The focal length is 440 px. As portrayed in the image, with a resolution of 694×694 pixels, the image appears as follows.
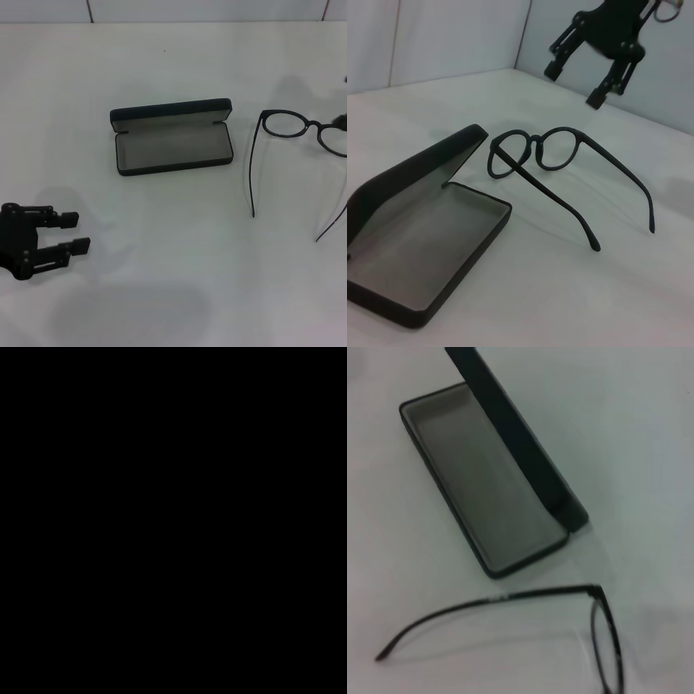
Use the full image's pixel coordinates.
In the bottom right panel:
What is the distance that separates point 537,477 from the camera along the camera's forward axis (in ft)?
0.880

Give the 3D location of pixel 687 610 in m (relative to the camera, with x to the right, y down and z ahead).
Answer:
(0.123, 0.066, 0.320)

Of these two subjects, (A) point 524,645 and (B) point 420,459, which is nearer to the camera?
(A) point 524,645

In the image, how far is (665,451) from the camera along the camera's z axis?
1.275 feet

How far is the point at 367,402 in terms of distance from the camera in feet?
1.298

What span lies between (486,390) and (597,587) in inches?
6.34

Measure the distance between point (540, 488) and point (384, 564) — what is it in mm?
134

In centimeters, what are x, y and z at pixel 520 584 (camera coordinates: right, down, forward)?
(0.0, 4.7, 32.2)

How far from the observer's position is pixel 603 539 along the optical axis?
34.3cm

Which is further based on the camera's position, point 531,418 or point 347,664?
point 531,418

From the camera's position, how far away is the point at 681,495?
366mm

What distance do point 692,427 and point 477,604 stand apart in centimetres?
25.7

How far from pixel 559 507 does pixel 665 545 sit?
0.124m

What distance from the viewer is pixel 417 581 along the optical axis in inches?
12.56

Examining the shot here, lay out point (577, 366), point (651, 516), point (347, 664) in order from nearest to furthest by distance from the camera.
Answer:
1. point (347, 664)
2. point (651, 516)
3. point (577, 366)

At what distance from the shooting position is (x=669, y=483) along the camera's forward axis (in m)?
0.372

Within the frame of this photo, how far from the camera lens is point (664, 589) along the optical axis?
0.326m
